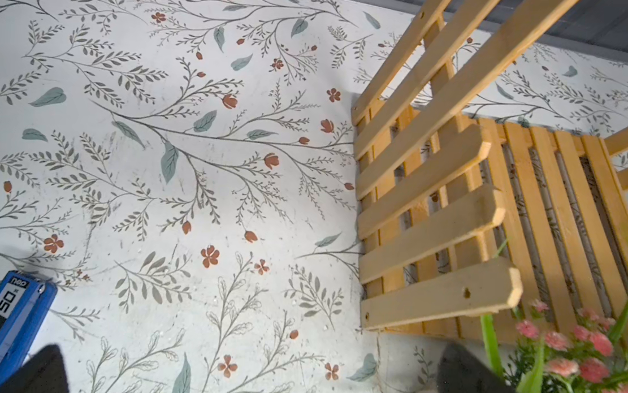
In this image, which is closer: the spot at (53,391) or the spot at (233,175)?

The spot at (53,391).

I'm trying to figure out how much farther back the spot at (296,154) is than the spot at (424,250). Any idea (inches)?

Around 4.5 inches.

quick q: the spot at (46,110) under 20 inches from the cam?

Yes.

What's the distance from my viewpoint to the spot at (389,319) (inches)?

Around 11.9 inches.

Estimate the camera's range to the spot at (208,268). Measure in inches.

Around 12.5 inches.

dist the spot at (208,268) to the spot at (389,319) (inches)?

Around 5.7 inches.

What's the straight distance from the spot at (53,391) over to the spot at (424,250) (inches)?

Around 8.7 inches.

